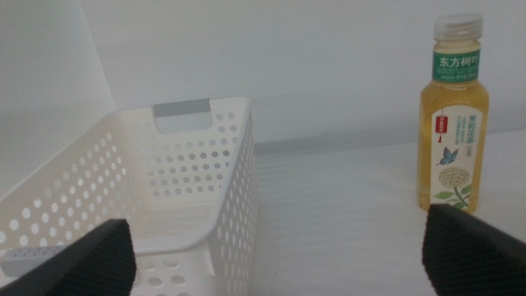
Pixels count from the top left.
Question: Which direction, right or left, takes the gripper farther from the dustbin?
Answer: right

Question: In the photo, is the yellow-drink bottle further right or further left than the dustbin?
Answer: right

